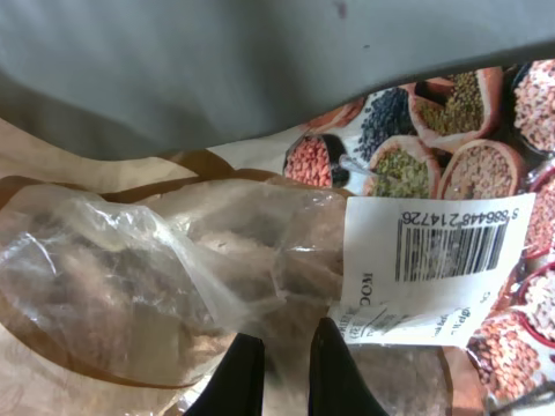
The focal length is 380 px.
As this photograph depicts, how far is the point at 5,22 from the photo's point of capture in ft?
0.323

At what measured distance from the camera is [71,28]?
9.6 cm

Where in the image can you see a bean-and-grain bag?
(187, 266)

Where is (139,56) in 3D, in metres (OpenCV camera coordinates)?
(-0.036, -0.039, 0.096)

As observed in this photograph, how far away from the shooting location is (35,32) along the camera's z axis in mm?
98

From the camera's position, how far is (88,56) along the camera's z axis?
9.8 cm

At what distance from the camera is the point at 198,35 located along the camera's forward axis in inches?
3.56

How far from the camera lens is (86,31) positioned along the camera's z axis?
0.095 metres

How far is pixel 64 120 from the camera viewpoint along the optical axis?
107mm

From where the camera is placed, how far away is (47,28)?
97 millimetres

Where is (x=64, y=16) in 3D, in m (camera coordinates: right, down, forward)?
(-0.055, -0.049, 0.095)

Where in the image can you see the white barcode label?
(433, 272)
